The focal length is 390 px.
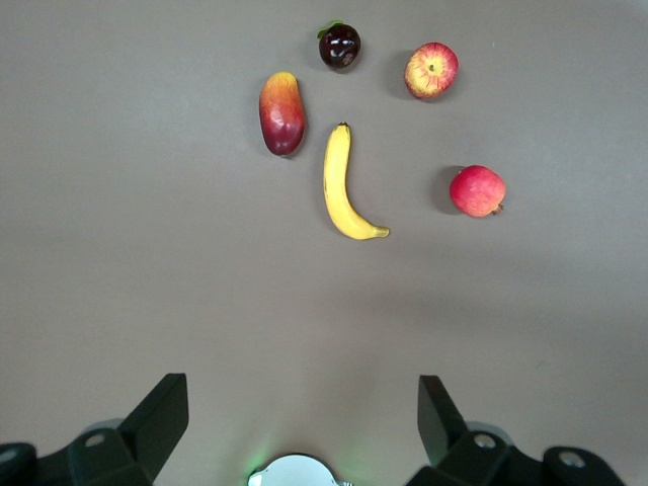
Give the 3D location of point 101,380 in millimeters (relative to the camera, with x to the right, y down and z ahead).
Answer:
(-425, 250, 733)

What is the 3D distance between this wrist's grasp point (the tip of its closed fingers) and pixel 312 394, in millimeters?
594

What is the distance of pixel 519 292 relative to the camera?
66.7 cm

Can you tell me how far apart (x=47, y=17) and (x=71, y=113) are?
0.477 ft

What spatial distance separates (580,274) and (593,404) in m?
0.246

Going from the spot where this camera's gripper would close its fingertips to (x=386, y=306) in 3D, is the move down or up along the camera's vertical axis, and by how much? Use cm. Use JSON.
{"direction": "down", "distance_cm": 4.0}

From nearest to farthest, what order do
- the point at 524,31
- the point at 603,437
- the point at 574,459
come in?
the point at 574,459
the point at 524,31
the point at 603,437

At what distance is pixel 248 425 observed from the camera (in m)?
0.739

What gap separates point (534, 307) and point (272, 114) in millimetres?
536

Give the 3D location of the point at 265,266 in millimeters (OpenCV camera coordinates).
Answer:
(-106, 33, 679)

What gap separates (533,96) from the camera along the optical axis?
60.8cm

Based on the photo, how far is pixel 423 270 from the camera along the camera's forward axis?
0.668 m

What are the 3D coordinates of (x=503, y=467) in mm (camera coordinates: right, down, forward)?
(44, 55, 96)

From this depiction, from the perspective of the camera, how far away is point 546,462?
98mm

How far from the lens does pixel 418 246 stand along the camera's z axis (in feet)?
2.168

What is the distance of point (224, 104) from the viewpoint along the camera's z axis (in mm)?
630

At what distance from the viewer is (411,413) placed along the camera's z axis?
0.720 m

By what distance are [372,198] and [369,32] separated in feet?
0.838

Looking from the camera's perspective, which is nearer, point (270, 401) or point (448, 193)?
point (448, 193)

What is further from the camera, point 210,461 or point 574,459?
point 210,461

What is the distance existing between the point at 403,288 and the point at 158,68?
0.539 m

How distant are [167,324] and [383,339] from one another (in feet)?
1.274

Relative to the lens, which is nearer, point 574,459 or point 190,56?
point 574,459

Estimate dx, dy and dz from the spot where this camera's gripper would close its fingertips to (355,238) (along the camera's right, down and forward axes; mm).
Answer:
(57, -77, 477)

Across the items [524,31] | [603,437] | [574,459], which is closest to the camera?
[574,459]

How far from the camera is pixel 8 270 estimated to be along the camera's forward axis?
69.7 centimetres

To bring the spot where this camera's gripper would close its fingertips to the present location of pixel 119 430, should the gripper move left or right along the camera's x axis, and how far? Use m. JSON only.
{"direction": "left", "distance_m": 0.051}
